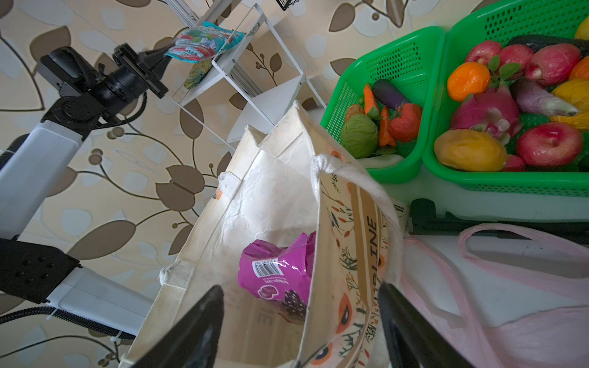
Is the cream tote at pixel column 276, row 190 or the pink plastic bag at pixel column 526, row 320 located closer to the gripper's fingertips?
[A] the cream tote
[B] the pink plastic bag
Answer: [A]
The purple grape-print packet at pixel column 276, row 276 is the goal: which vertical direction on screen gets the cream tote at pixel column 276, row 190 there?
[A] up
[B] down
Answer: [B]
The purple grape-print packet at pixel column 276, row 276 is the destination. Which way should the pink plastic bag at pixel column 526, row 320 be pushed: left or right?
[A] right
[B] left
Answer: [B]
